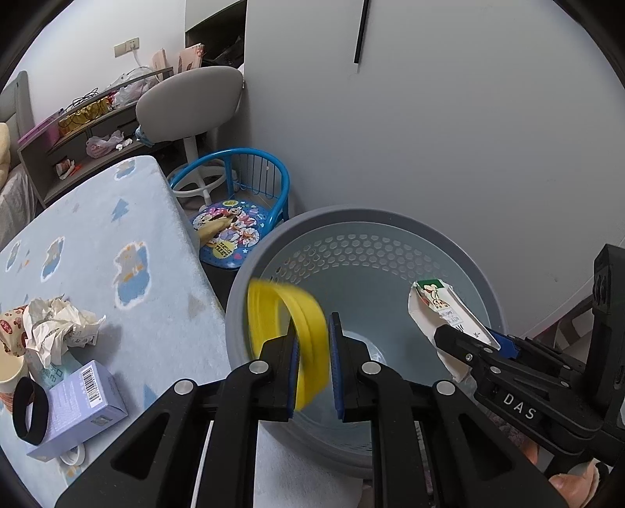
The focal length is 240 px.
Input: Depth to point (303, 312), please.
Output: Roughly 4.3 inches.
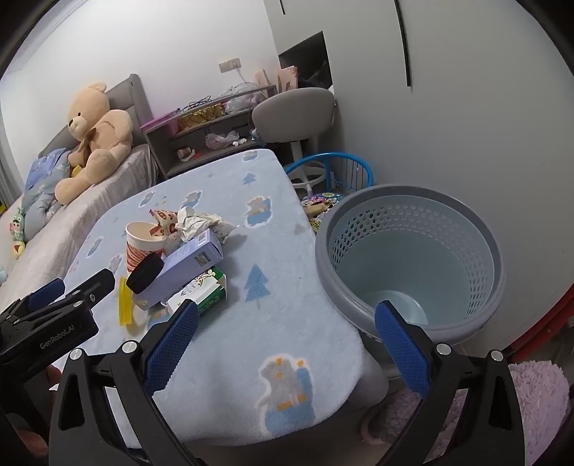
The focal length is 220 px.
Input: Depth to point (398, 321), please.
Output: Roughly 3.4 inches.
